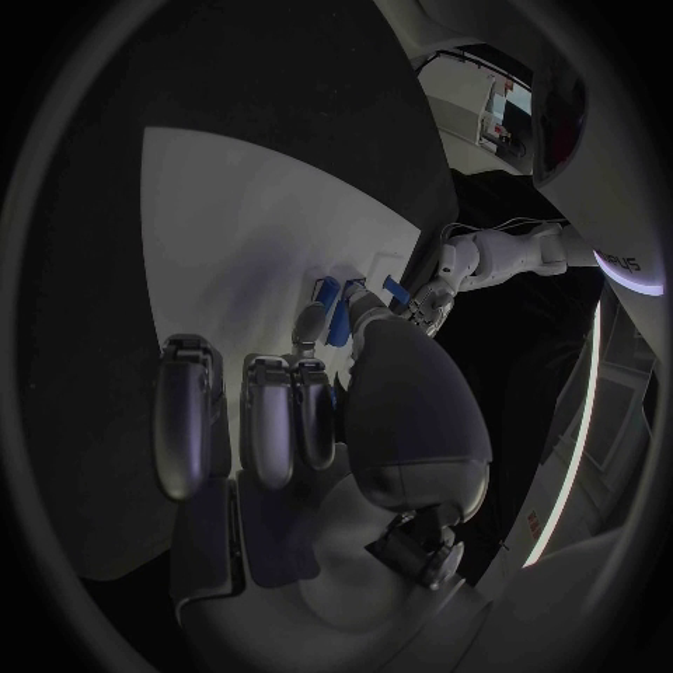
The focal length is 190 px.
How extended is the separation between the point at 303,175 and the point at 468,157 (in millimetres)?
1659

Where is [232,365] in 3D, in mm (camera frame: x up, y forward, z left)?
(-20, 141, 82)

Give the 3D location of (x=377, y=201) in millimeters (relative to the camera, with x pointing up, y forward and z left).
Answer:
(115, 179, -49)

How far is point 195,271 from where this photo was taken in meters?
0.09

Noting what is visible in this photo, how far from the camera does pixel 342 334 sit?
20.3 centimetres

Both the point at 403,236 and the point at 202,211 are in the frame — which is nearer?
the point at 202,211

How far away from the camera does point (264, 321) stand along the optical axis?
14.7 centimetres

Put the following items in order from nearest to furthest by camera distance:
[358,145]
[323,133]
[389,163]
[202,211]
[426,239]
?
[202,211]
[323,133]
[358,145]
[389,163]
[426,239]

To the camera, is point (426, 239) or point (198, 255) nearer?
point (198, 255)

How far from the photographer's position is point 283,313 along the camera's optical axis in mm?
160

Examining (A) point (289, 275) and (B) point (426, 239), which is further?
(B) point (426, 239)

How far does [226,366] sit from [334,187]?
14.2 cm

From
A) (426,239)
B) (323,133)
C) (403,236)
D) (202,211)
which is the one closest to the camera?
(202,211)

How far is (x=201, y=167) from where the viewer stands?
62 mm

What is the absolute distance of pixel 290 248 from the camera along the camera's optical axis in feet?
0.43

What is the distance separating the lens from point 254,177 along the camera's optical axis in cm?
8.5

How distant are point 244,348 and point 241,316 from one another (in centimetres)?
2.7

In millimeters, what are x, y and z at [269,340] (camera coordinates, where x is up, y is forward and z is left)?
(-3, 162, 55)

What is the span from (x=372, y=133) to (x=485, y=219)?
1327mm

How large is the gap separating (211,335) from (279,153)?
10.2 cm

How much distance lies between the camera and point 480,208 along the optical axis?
92.2cm

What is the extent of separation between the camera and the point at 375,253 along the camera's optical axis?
227 mm

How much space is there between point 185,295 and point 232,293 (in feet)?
0.10
